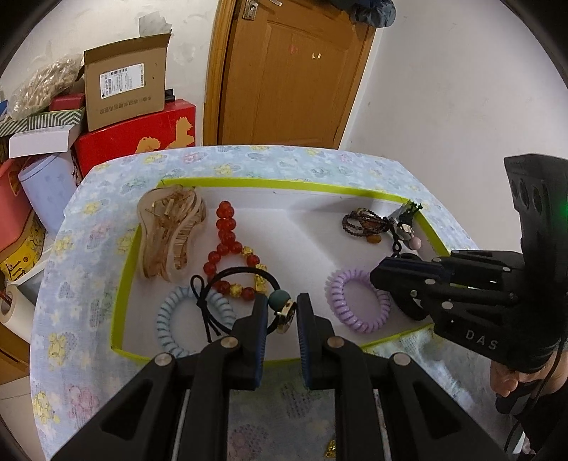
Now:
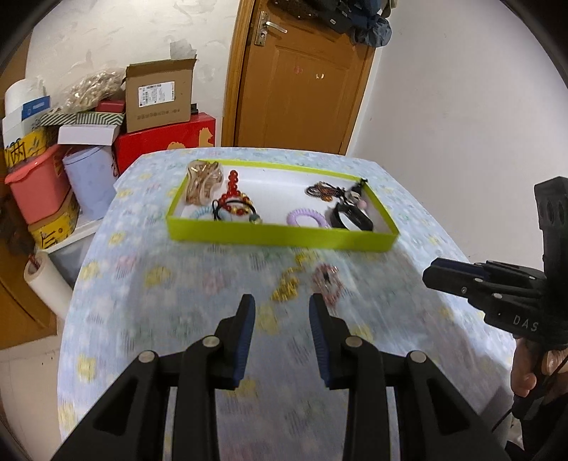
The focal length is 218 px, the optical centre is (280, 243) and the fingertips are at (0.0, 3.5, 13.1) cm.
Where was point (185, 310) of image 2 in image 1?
out of view
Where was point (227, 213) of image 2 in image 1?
[224, 299]
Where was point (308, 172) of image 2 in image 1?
[340, 193]
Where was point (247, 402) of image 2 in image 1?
out of view
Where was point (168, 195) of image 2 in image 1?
[119, 252]
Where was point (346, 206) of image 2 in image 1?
[406, 255]
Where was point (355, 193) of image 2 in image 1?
[408, 227]
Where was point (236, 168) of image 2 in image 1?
[231, 195]
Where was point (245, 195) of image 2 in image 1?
[251, 251]
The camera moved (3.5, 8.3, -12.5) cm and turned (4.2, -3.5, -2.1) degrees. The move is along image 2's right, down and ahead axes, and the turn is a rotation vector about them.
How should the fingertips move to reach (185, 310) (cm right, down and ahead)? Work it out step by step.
Same point in image 1: out of view, so can't triangulate
Estimated depth ~ 16.9 cm
Right of the camera ~ -8.2 cm
Down from the camera ~ 5.8 cm
Offset = (right, down, depth) - fingertips = (-8.2, 5.8, 16.9) - (0.0, 3.5, 13.1) = (-8.2, 2.3, 3.8) cm
Would the fingertips close on that exact spot? no
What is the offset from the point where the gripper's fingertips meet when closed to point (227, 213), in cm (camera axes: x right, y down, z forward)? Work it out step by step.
Same point in image 1: (224, 299)
Lens distortion: small
Without the rotation = (224, 299) rotated by (-4.2, 3.5, 2.1) degrees = (235, 314)
Shift in y = 314 - 213 = 101 px
Pixels from centre = 314 - 243 = 71 px
Depth = (focal length * move down - pixels from centre * move ahead) / shift = (218 * 8.3 - 71 * (-12.5)) / 101 = (1809.4 - (-887.5)) / 101 = 2696.9 / 101 = 26.7 cm
Right of the camera ~ -6.7 cm
Down from the camera ~ -3.8 cm
Offset = (right, down, depth) - fingertips = (-6.7, -3.8, 26.7) - (0.0, 3.5, 13.1) = (-6.7, -7.3, 13.6) cm
Would the fingertips close on that exact spot? no
